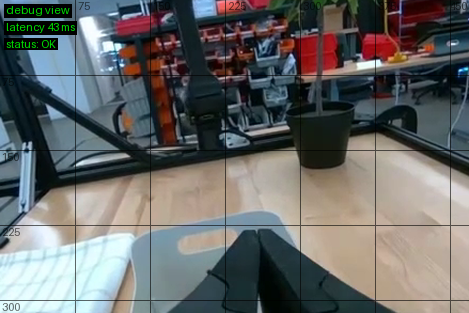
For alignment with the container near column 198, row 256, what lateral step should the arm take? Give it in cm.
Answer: left by 3.5 centimetres
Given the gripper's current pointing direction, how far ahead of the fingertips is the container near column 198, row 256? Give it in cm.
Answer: ~20.7 centimetres
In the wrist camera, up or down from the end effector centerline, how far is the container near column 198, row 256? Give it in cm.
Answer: down by 13.6 centimetres
